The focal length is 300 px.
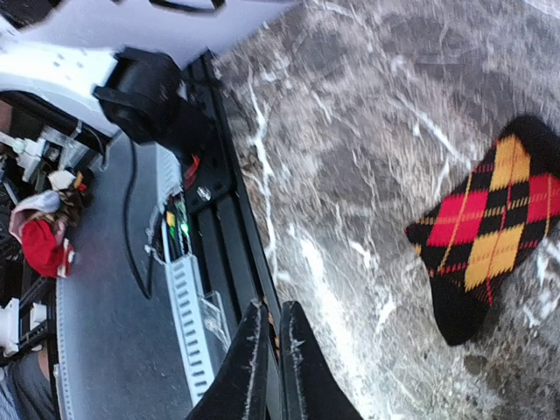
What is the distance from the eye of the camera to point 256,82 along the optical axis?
36.4cm

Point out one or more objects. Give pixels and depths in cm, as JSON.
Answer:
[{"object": "argyle sock", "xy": [494, 237], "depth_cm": 16.6}]

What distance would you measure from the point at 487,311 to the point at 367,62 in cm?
26.1

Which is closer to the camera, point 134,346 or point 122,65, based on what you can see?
point 122,65

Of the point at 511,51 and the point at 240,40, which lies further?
the point at 240,40

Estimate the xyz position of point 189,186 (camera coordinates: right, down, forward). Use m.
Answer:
(-0.097, -0.028, 0.346)

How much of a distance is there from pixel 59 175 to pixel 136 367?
0.492 m

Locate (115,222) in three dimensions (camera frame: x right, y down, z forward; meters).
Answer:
(-0.246, 0.019, 0.432)

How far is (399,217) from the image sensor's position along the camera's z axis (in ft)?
0.722

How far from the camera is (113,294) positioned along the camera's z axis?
0.381 meters

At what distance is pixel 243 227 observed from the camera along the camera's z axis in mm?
298

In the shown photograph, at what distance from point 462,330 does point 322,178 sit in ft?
0.565

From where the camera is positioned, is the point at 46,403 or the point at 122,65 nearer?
the point at 122,65

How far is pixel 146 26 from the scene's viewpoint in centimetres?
40.9

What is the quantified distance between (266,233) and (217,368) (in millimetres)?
140

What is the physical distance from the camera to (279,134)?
313 mm

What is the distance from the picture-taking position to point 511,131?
0.174m

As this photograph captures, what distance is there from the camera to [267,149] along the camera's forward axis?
1.033 feet
